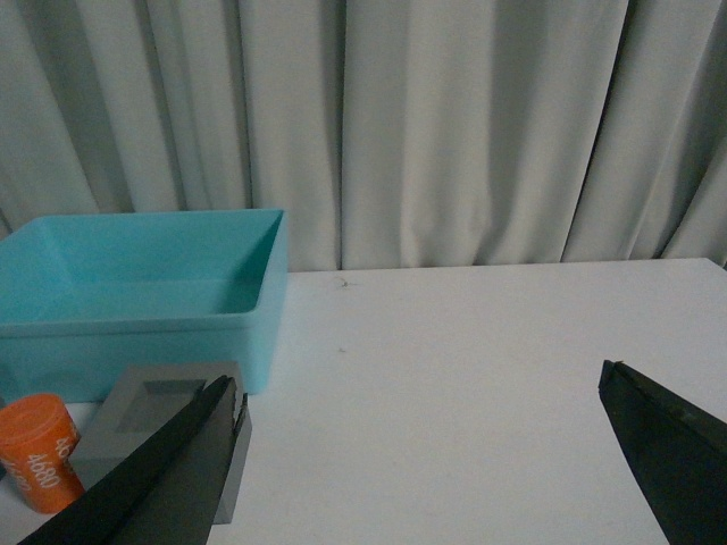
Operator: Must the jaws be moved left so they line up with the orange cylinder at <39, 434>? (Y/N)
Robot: Y
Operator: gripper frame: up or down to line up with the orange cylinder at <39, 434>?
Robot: down
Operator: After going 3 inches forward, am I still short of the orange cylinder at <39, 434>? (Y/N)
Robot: Y
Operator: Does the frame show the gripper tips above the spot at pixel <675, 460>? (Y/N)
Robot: Y
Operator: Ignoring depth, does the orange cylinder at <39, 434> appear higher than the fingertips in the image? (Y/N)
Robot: N
